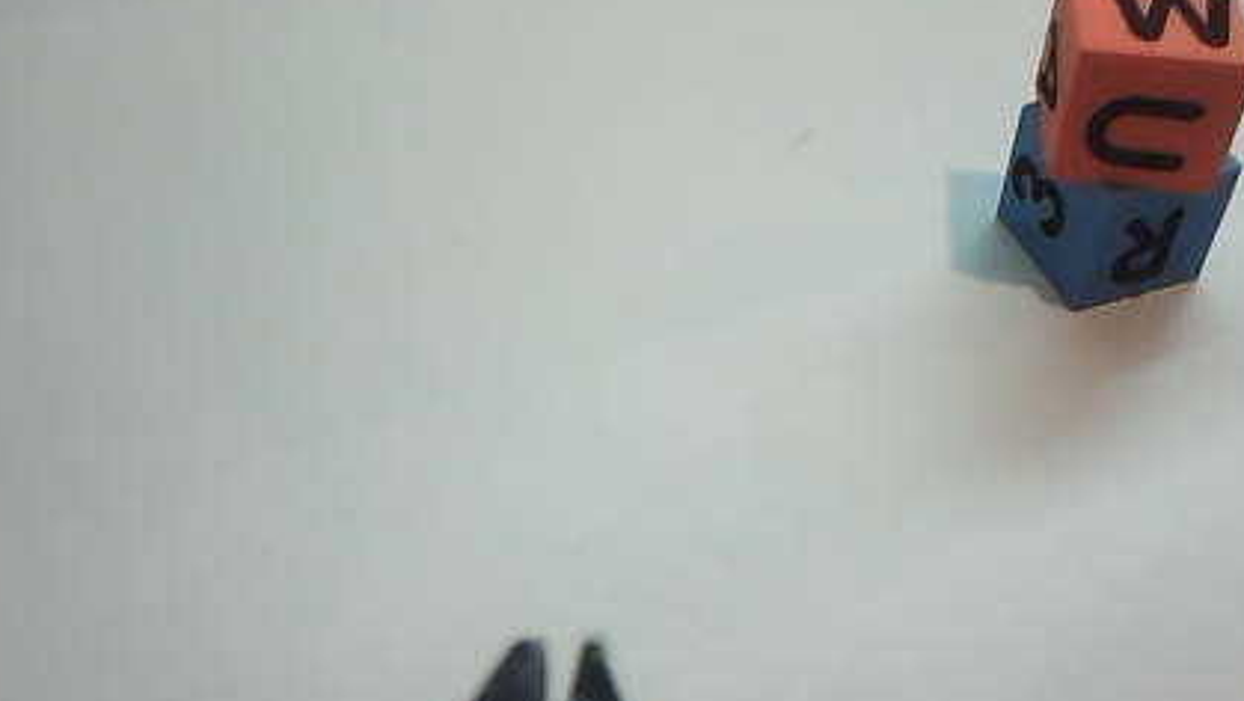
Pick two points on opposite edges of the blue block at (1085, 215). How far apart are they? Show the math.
Real span: about 6.8 cm
Edges: (1002, 193), (1209, 248)
Span in pixels = sqrt((1209 - 1002)^2 + (248 - 193)^2) = 214 px
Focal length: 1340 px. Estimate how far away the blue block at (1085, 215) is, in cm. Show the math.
Distance = focal length * real span / span in pixels = 1340 * 6.8 / 214 = 42.6 cm
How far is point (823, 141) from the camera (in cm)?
50.9
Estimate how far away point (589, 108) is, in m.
0.520
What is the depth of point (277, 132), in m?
0.504
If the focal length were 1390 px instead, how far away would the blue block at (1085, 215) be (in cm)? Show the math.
Distance = focal length * real span / span in pixels = 1390 * 6.8 / 214 = 44.2 cm
